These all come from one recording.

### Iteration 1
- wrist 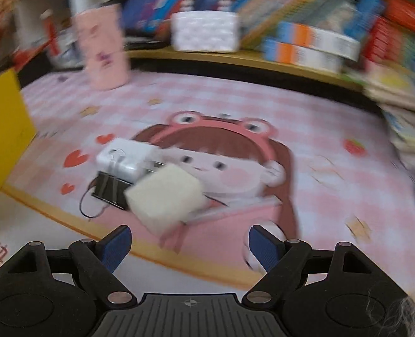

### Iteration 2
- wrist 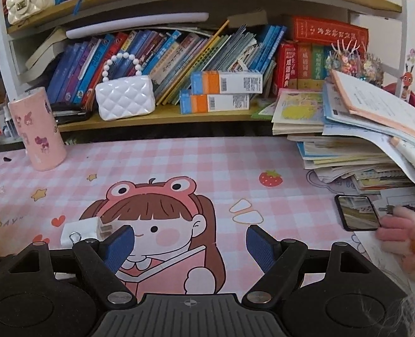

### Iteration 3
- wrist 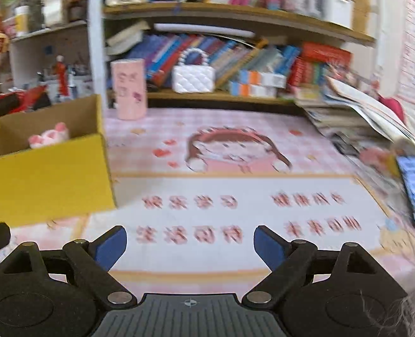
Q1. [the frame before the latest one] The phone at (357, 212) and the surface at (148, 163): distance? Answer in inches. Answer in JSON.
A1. {"answer_in": 13.8}

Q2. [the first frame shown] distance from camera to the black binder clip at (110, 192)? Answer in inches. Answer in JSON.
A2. {"answer_in": 8.0}

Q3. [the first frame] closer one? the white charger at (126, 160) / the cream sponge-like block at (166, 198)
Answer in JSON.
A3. {"answer": "cream sponge-like block"}

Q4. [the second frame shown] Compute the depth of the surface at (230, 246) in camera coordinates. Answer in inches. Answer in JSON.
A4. {"answer_in": 10.4}

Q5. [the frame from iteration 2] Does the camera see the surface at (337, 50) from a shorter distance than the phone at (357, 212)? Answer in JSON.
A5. {"answer": false}

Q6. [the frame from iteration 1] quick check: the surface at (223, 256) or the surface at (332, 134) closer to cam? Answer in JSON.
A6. {"answer": "surface at (223, 256)"}

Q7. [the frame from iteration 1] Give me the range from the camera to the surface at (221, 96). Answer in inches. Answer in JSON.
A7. {"answer_in": 14.5}

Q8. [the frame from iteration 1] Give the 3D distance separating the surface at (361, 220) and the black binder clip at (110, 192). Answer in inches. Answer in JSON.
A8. {"answer_in": 9.5}

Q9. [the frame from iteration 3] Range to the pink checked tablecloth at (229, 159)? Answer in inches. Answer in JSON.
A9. {"answer_in": 17.9}

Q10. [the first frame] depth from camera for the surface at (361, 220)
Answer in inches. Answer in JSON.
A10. {"answer_in": 7.5}

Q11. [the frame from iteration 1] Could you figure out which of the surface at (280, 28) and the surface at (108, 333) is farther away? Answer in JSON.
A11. {"answer": "surface at (280, 28)"}

